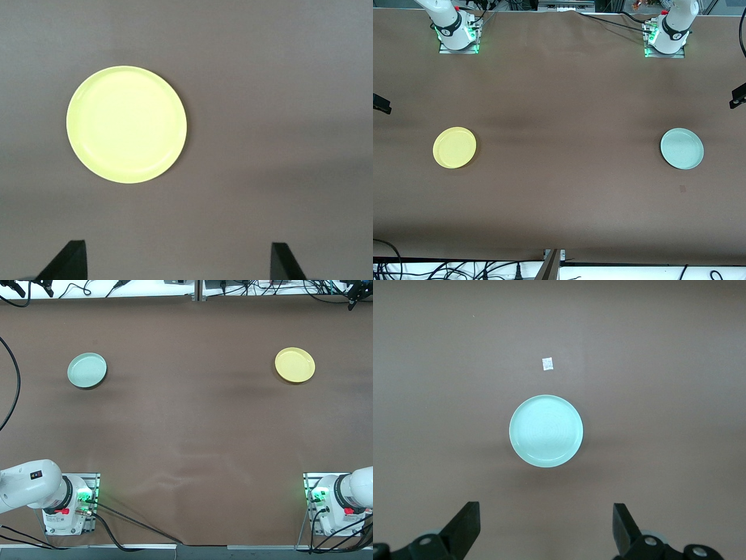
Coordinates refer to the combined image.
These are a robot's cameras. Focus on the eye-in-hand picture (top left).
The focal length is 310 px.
[INFO] the yellow plate at (127, 124) height off gripper centerline, wrist view: up 3.9 centimeters
[INFO] the yellow plate at (127, 124) lateral offset from jaws: left 10.6 centimeters
[INFO] fingers to the yellow plate at (127, 124) forward along the tool axis: 34.3 centimeters
